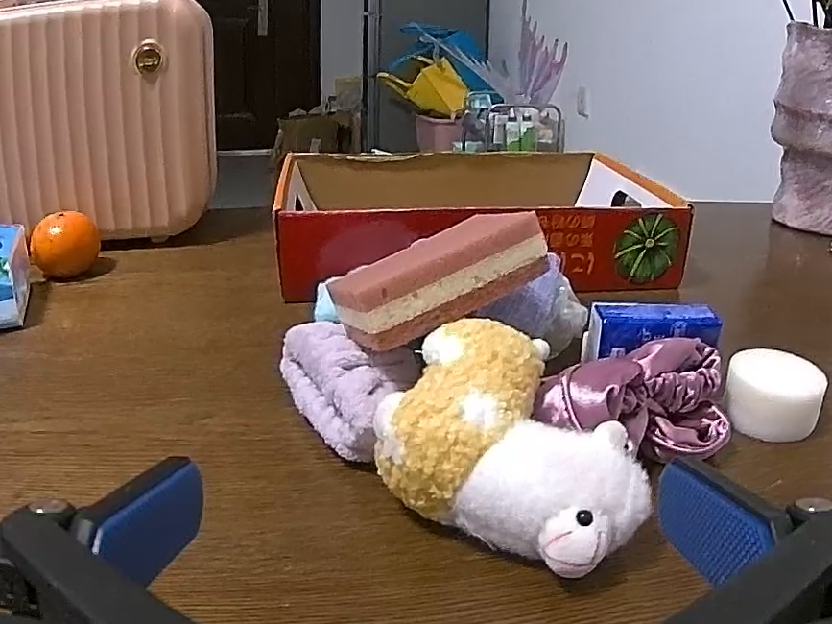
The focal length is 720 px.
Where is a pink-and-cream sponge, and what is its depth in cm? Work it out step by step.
Location: (447, 294)
Edges: (341, 324), (543, 234)
Size in pixels = sqrt((543 - 341)^2 + (324 - 234)^2) = 221 px
Real size ≈ 10.9 cm
Depth = focal length * real size / size in pixels = 720 * 10.9 / 221 = 35.5 cm
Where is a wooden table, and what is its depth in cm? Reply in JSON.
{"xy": [54, 414], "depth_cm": 37.0}
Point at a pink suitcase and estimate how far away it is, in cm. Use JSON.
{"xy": [63, 126], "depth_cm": 58.2}
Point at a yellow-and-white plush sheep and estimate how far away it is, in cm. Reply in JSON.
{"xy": [505, 447], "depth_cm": 28.0}
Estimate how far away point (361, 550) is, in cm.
28.7
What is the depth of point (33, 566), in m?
0.075
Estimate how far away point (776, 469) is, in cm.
33.8
